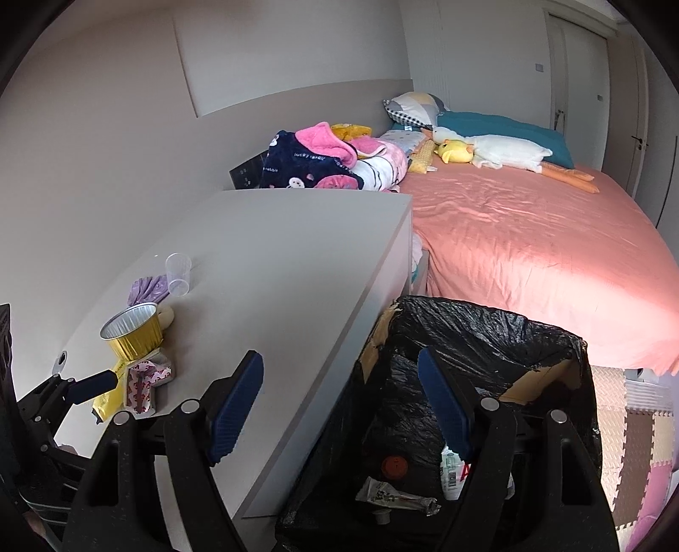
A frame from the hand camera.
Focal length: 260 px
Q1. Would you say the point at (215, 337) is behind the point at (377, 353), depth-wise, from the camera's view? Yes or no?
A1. no

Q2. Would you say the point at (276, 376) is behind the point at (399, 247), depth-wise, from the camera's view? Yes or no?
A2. no

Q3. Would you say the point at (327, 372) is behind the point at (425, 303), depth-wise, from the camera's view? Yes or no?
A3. no

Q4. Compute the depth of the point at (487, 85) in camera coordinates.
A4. ~175.8 centimeters

